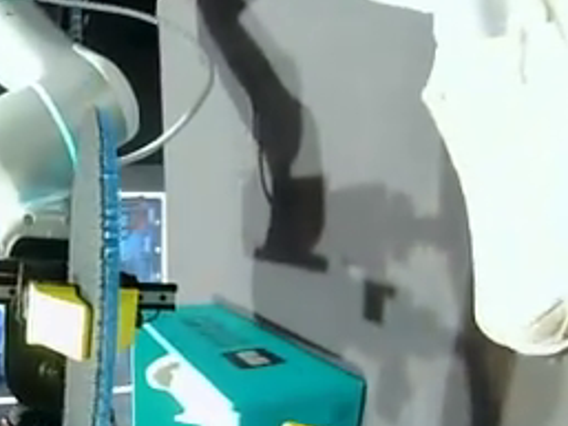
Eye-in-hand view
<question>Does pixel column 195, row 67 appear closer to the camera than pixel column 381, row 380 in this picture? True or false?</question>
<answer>false</answer>
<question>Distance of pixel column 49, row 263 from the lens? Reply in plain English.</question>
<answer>It's about 24.1 centimetres away.</answer>
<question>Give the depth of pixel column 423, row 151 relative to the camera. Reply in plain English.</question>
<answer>Maybe 37.4 centimetres.</answer>
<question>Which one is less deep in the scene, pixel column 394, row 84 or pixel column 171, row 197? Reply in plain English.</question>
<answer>Should be pixel column 394, row 84.</answer>
